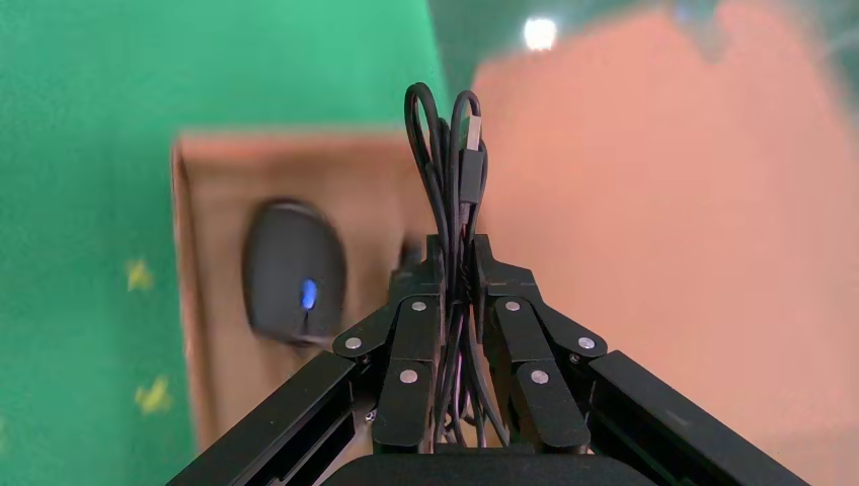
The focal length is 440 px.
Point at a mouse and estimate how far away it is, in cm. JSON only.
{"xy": [294, 258], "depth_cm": 29.5}
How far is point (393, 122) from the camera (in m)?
0.370
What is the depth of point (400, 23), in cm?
40.6
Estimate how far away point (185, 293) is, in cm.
25.7
